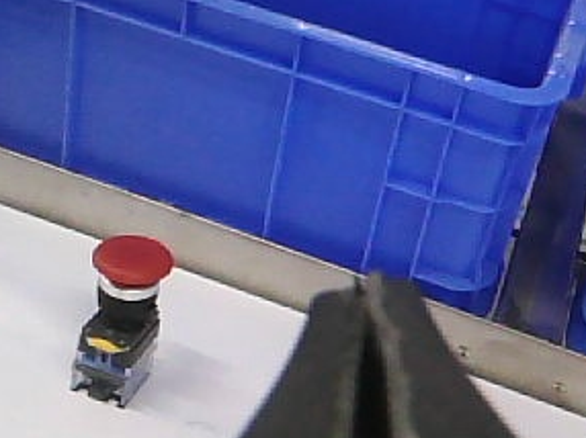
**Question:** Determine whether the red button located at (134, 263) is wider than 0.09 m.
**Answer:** no

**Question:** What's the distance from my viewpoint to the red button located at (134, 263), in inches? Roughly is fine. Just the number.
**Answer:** 19

